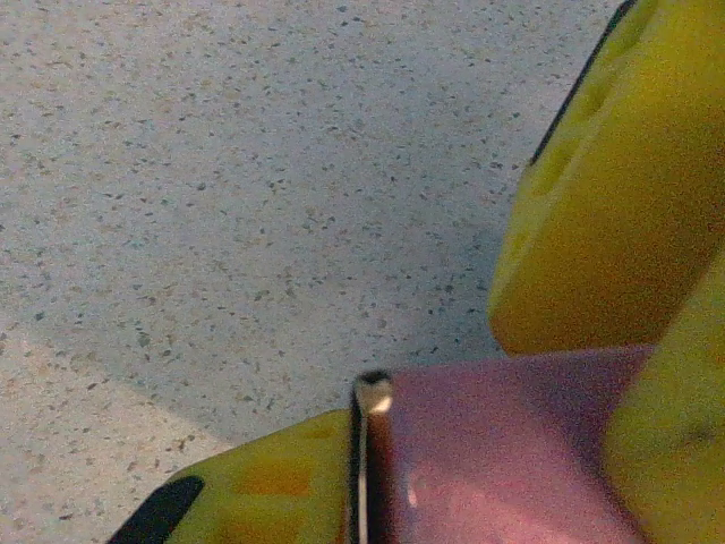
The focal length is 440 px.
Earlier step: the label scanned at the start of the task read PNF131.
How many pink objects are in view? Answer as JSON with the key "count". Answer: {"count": 1}
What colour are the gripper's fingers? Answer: Yellow
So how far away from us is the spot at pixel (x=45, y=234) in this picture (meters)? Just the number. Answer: 0.167
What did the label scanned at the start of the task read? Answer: The label read PNF131.
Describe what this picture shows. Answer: A gripper is close to a shiny object with a metallic-looking edge, above a pale speckled surface that is partly in shadow.
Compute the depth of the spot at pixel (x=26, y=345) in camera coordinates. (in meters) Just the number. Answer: 0.154
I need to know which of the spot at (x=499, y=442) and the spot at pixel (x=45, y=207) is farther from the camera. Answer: spot at pixel (x=45, y=207)
